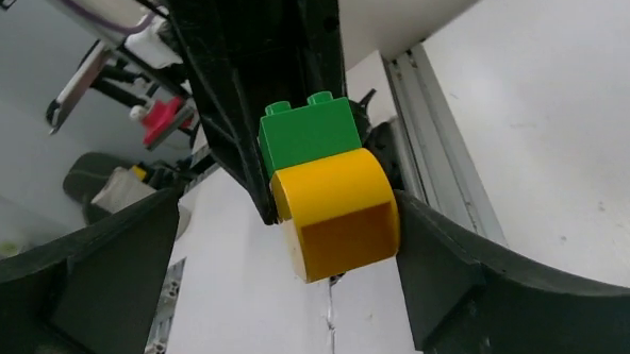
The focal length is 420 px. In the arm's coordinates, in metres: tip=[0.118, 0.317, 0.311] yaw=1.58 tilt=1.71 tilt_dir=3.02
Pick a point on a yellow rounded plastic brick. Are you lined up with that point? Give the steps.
Yellow rounded plastic brick: pixel (337, 211)
Where the gripper would land, going straight down: (282, 198)
Offset right in the image ≈ 0.023 m
Offset up in the image ≈ -0.019 m
Image right, in the arm's axes = (cos(yaw), sin(yaw)) = (cos(1.58), sin(1.58)) = (-0.009, 1.000)
Image up, in the arm's axes = (-sin(yaw), cos(yaw)) = (-1.000, -0.009)
Move = offset right × image right + offset up × image up = 0.023 × (-0.009, 1.000) + (-0.019) × (-1.000, -0.009) = (0.019, 0.023) m
New position = tip + move = (0.118, 0.317) + (0.019, 0.023) = (0.137, 0.340) m
Length of the move = √(0.019² + 0.023²) = 0.030 m
Lined up (within 0.02 m)? 0.030 ≥ 0.02, so no
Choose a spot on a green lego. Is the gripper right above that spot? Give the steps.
Green lego: pixel (316, 131)
Where the gripper would land, going straight down: (282, 198)
Offset right in the image ≈ 0.023 m
Offset up in the image ≈ 0.013 m
Image right, in the arm's axes = (cos(yaw), sin(yaw)) = (cos(1.58), sin(1.58)) = (-0.009, 1.000)
Image up, in the arm's axes = (-sin(yaw), cos(yaw)) = (-1.000, -0.009)
Move = offset right × image right + offset up × image up = 0.023 × (-0.009, 1.000) + 0.013 × (-1.000, -0.009) = (-0.013, 0.023) m
New position = tip + move = (0.118, 0.317) + (-0.013, 0.023) = (0.105, 0.340) m
Length of the move = √((-0.013)² + 0.023²) = 0.026 m
Lined up (within 0.02 m)? 0.026 ≥ 0.02, so no
